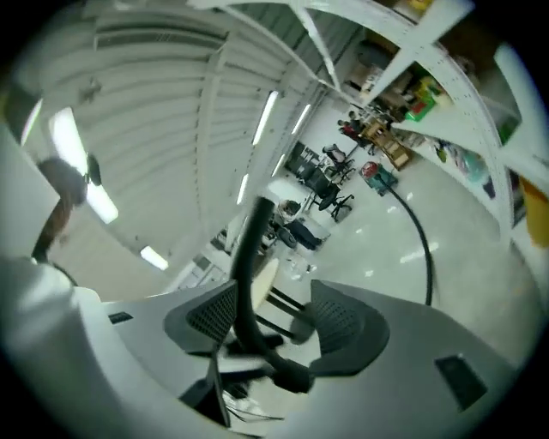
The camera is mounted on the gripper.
Input: Please report the distance between the lens and the point at (191, 166). Report lengths in meters.
Output: ~2.22 m
Input: Please report the distance between the lens and the point at (159, 216). Report lengths in meters.
Output: ~2.16 m
Input: Please report the distance between the lens and the point at (353, 207). Report lengths in meters.
Output: ~2.25 m
Input: Please report the distance between the lens and the point at (251, 135). Report lengths in meters.
Output: ~3.21 m
Input: Please report the distance between the lens and the point at (331, 190). Report lengths in meters.
Output: ~2.61 m
Input: Please report the distance between the lens and the point at (358, 256). Report lengths in meters.
Output: ~1.36 m
Input: Quick one: depth of the point at (358, 141) (meters)?
Output: ~2.76 m
Input: Measure the point at (251, 135) to the point at (358, 256), straight line. Report lengths in meters.
Output: ~3.67 m
